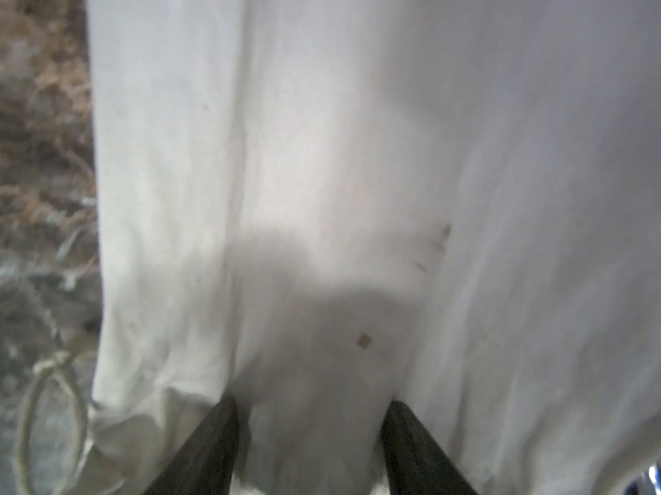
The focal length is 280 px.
The camera sees the bag at x=342, y=171 at a depth of 3 in.
The camera's distance to the surface at x=331, y=295 comes out to 4 in.
The camera's distance to the knotted drawstring at x=51, y=394 comes out to 3 in.
